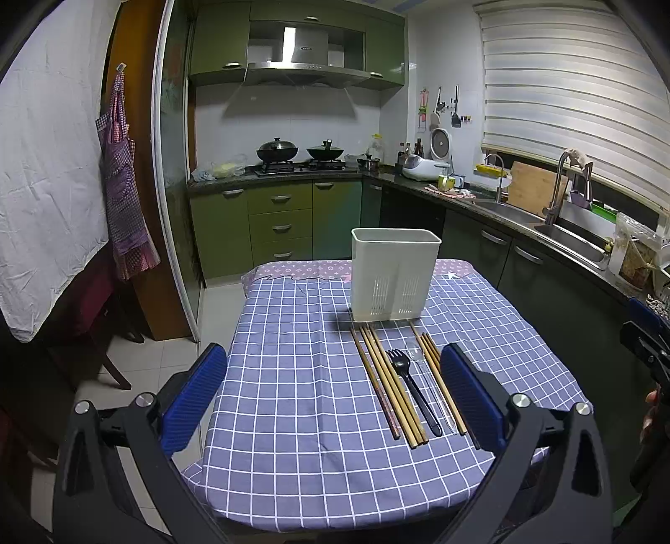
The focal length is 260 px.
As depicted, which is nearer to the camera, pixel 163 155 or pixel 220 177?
pixel 163 155

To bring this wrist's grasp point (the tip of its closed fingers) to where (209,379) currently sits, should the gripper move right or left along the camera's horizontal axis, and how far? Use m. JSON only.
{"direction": "left", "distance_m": 0.050}

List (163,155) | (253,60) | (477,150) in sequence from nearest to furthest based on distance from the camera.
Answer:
1. (163,155)
2. (477,150)
3. (253,60)

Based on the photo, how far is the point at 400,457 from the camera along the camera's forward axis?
23.9 cm

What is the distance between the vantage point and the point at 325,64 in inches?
61.26

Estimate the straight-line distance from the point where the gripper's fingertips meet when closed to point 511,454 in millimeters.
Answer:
101

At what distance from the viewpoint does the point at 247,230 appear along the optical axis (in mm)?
1771

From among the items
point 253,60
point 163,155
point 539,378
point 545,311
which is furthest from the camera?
point 253,60

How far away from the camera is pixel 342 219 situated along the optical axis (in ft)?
6.603

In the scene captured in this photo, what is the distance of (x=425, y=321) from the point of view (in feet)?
1.536

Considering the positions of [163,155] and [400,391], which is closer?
[400,391]

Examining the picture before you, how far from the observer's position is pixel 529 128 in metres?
1.042

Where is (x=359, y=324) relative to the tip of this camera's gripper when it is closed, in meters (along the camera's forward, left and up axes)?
(0.331, -0.050, -0.057)

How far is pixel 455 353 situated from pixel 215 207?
179.7 centimetres

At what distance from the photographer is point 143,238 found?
961 mm

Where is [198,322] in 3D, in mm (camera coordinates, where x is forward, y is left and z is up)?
(1473, 857, -308)

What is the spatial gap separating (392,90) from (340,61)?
1.878 ft

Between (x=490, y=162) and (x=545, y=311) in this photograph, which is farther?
(x=490, y=162)

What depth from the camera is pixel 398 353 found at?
0.395 m

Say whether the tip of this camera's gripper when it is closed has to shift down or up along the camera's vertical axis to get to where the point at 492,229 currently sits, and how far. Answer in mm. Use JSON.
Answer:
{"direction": "up", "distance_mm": 223}

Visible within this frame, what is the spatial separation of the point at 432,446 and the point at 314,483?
0.148 meters

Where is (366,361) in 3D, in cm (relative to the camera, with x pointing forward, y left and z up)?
(37.8, -5.3, -13.4)

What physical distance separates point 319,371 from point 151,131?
116.4 cm

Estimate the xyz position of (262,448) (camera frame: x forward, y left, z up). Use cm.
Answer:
(24.7, 8.2, -20.6)

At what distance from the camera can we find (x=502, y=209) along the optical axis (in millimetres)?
1102

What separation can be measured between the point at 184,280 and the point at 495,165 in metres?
2.140

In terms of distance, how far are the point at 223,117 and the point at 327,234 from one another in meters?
1.366
